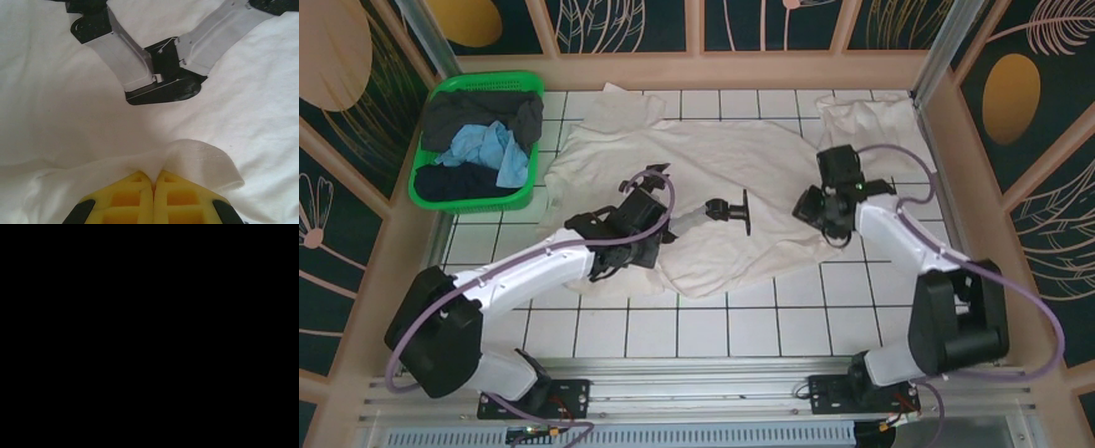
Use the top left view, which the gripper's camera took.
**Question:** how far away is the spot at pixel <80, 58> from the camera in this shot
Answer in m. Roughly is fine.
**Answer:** 0.19 m

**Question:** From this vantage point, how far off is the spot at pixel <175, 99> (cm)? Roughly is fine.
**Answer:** 18 cm

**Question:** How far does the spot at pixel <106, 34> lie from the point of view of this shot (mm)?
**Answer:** 186 mm

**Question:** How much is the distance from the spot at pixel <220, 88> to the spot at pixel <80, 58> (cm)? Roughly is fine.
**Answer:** 14 cm

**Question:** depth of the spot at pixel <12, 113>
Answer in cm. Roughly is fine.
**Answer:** 18 cm

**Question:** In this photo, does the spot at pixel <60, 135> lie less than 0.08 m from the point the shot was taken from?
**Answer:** no

